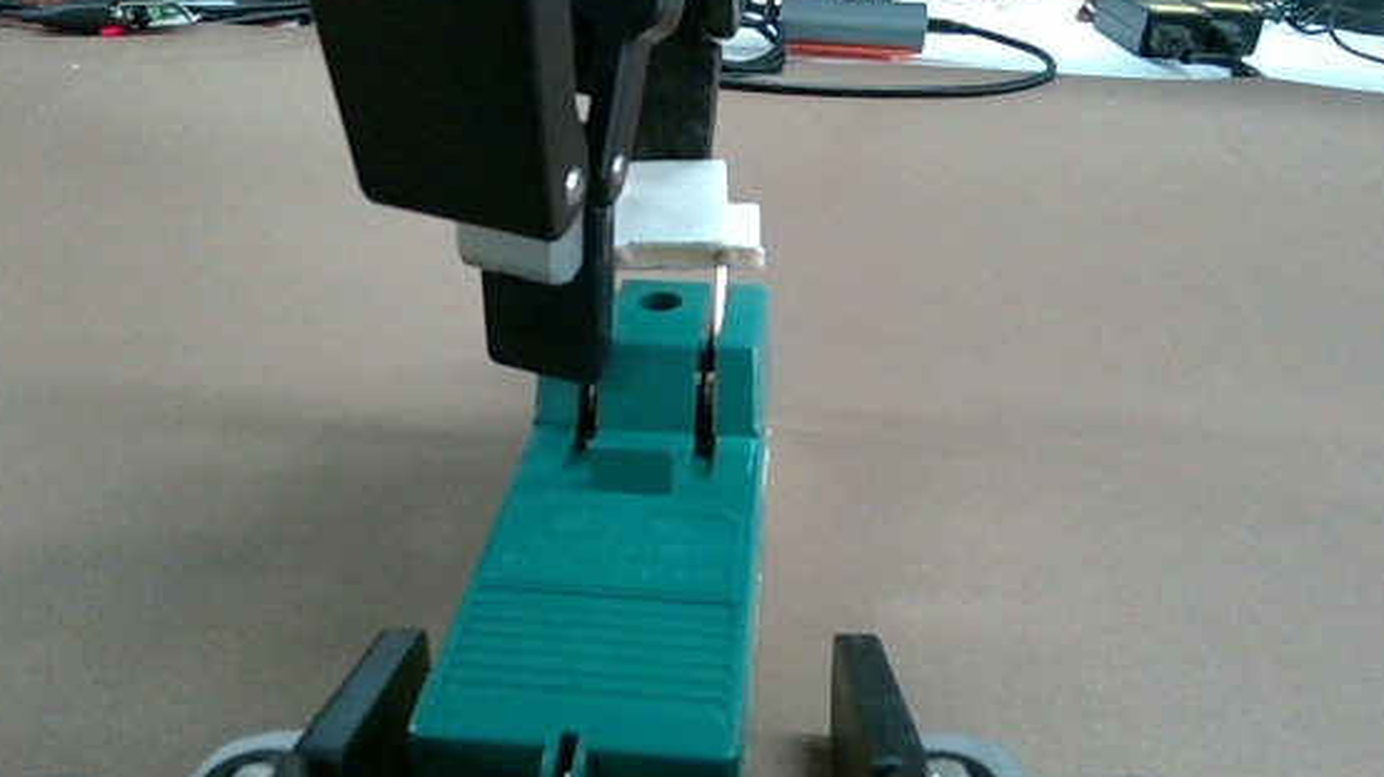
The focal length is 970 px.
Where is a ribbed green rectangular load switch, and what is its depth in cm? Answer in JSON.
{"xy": [578, 730], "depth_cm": 12.4}
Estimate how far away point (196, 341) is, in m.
0.268
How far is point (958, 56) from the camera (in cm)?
60.3
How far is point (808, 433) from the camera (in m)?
0.237
